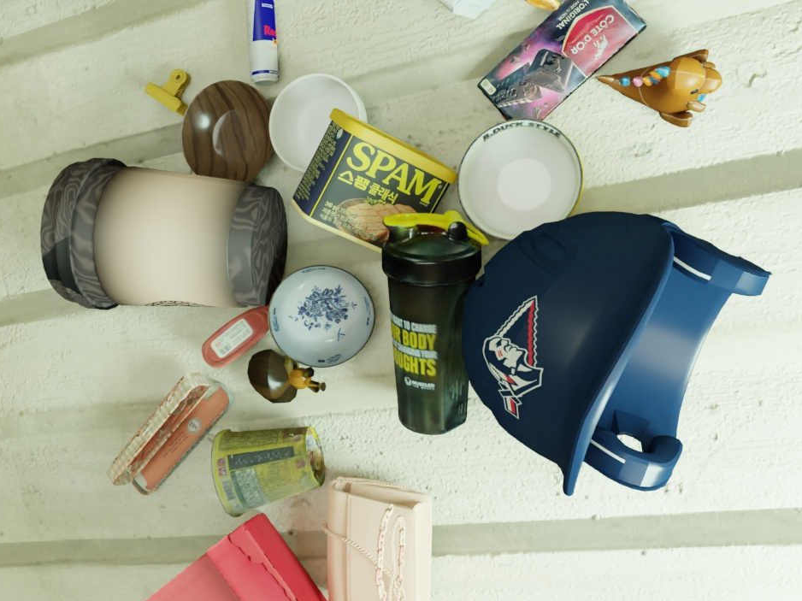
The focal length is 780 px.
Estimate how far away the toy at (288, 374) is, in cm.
88.1
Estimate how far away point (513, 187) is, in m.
0.74
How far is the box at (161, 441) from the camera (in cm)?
94.8
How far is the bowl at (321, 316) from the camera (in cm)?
86.0
